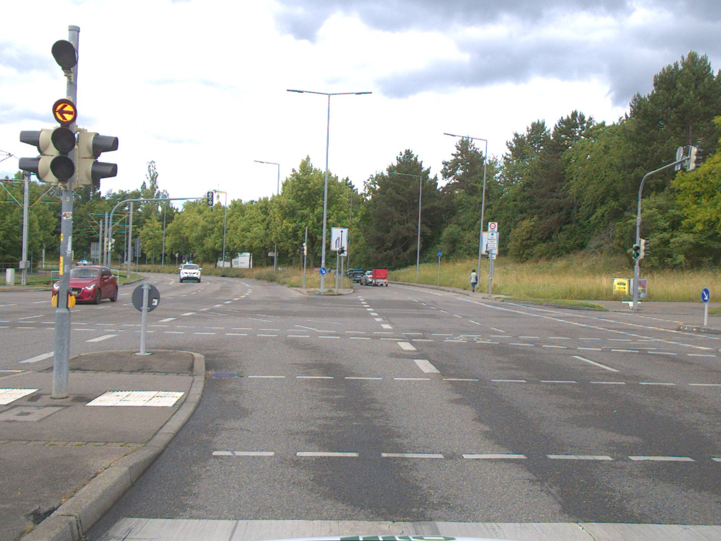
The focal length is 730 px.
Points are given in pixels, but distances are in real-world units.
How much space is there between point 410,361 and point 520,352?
2.65 m

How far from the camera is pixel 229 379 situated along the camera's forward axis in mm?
9813

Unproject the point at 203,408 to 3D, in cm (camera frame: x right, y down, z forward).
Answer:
(-169, 142, 787)

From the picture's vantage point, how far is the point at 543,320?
23.7m

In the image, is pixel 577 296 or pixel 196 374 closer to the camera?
pixel 196 374

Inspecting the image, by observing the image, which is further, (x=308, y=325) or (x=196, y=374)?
(x=308, y=325)

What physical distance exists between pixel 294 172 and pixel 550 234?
26.5 meters

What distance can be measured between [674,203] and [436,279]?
2668 cm

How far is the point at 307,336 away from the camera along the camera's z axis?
1605 cm

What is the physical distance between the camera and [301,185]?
2443 inches

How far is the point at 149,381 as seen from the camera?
9256mm

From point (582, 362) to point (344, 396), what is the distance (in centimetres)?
539

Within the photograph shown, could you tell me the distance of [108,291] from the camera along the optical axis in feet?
97.4

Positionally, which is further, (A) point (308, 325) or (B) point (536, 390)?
(A) point (308, 325)

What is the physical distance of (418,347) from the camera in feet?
46.4

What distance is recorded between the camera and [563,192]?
6968cm

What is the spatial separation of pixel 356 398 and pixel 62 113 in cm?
436

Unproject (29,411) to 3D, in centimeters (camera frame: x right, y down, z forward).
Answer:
(-335, 136, 738)

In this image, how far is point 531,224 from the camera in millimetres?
70680

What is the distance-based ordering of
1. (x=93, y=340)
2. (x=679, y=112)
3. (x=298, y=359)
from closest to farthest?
(x=298, y=359) < (x=93, y=340) < (x=679, y=112)

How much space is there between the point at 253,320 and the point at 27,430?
14.5 m

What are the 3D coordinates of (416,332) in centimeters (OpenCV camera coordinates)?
(138, 145, 1800)

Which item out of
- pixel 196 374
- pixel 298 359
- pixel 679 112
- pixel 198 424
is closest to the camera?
pixel 198 424
